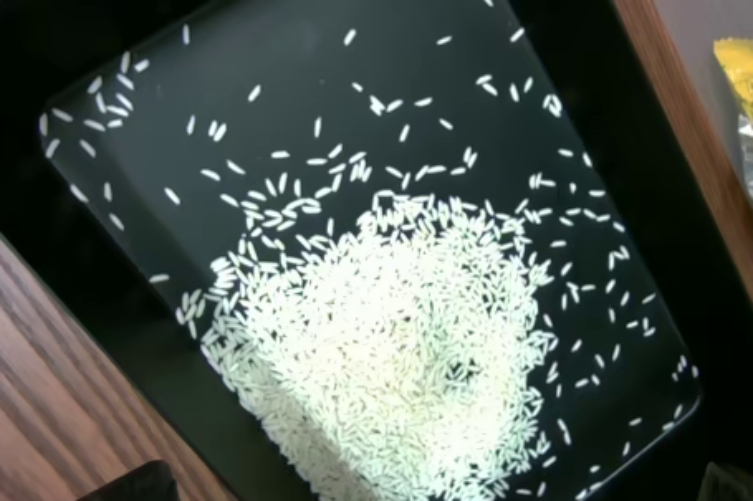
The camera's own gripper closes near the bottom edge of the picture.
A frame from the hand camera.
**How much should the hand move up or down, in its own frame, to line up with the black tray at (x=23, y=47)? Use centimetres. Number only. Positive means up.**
7.0

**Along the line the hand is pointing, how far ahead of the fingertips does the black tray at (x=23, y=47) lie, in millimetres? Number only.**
91

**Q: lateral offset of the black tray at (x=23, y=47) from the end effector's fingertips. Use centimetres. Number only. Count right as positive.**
-11.4

